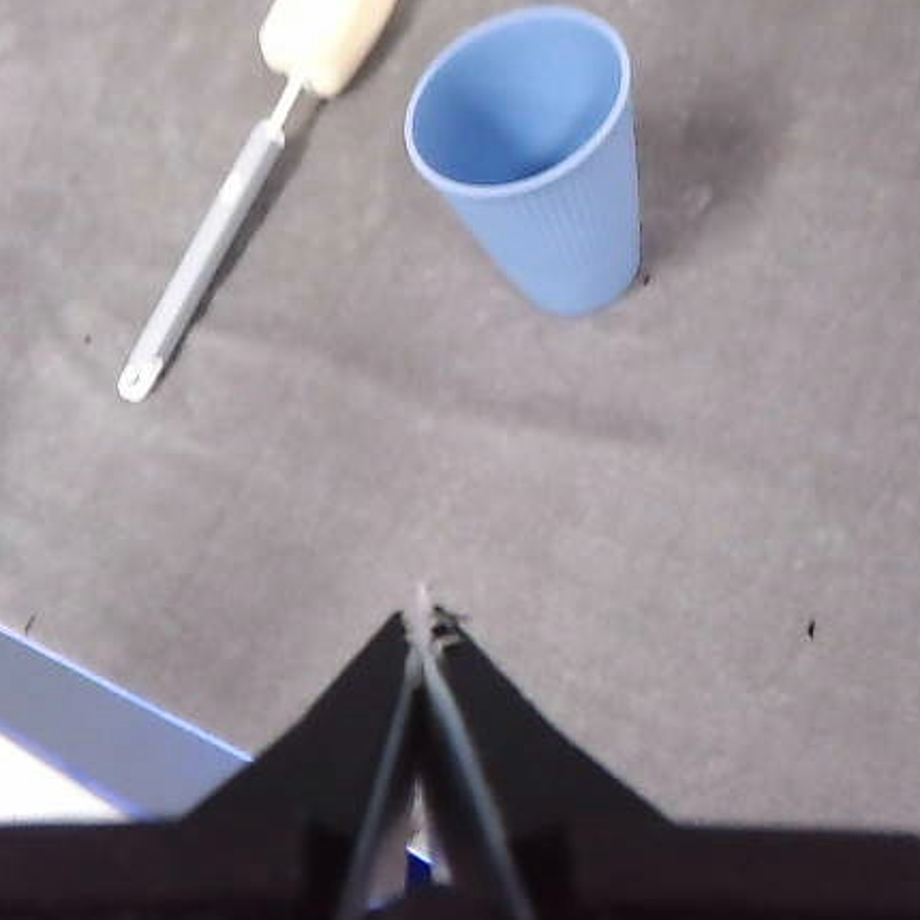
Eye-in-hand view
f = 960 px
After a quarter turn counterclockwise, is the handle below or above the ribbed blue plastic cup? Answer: below
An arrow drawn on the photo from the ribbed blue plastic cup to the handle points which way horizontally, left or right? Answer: left
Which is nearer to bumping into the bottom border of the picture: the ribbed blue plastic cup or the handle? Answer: the handle
